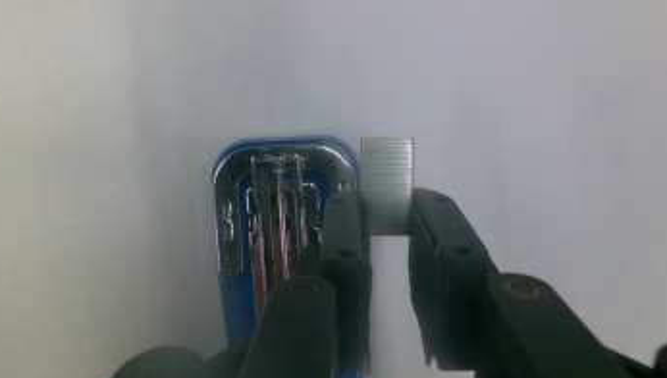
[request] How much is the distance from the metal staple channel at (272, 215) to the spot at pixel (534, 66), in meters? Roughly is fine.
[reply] 0.12 m
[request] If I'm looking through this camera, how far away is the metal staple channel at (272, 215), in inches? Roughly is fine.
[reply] 6 in
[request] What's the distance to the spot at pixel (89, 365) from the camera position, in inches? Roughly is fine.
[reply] 7 in
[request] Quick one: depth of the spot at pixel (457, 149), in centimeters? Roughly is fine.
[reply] 17 cm
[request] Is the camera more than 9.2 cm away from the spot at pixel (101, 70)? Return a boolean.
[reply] true
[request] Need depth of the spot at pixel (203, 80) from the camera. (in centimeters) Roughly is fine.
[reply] 17 cm
